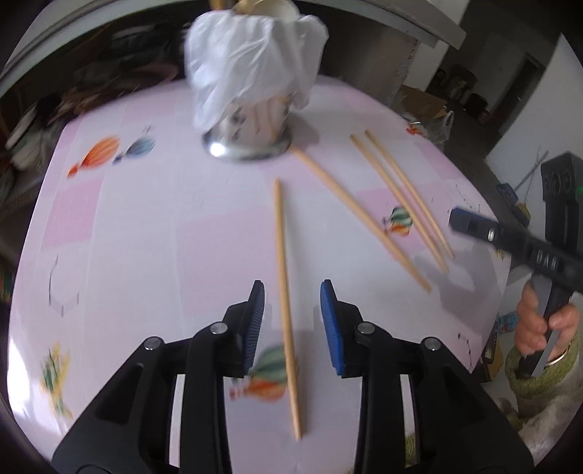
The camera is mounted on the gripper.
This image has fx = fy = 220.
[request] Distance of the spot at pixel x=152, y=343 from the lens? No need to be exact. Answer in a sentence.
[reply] The camera is separated from the spot at pixel x=152, y=343 by 6 centimetres.
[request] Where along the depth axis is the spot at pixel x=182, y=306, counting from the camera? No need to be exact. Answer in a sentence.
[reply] Along the camera's viewing axis, the spot at pixel x=182, y=306 is 16 centimetres out.
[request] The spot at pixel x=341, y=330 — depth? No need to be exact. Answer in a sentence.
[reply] The camera sees the spot at pixel x=341, y=330 at a depth of 8 centimetres.
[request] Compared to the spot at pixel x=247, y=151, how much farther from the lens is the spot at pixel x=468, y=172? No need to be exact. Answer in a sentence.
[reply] Along the optical axis, the spot at pixel x=468, y=172 is offset behind the spot at pixel x=247, y=151 by 117 centimetres.
